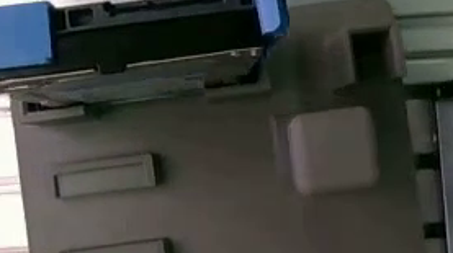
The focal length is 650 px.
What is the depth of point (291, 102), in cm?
35.9
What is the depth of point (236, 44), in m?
0.21
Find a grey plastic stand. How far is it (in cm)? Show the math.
Location: (200, 219)
Edges: (30, 235), (417, 184)
Apparent span = sqrt((417 - 30)^2 + (235 - 184)^2) = 390 px
Physical span: about 21.6 cm
Distance = focal length * physical span / apparent span = 650 * 21.6 / 390 = 36.0 cm
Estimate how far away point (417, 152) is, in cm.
36.8
